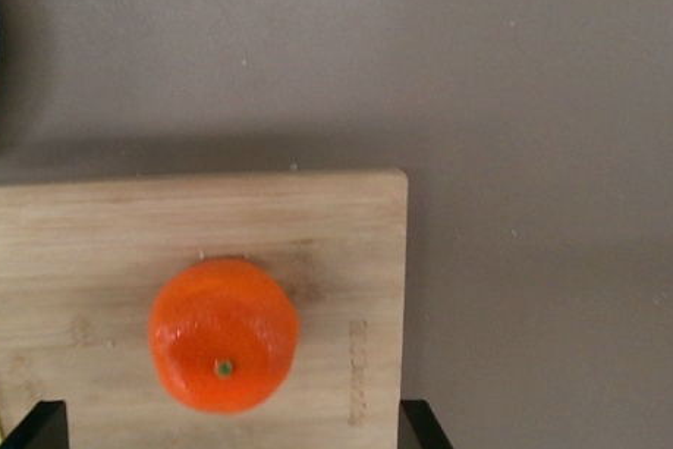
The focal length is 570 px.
(1) How wide is the orange, for grasping purposes? Reply in plain English.
Solution: Maybe 71 millimetres.
(2) If I drew a straight line from the orange @ (223, 335) to the cutting board @ (339, 279), how long would it be? Reply in plain English.
Solution: Best guess: 83 millimetres.
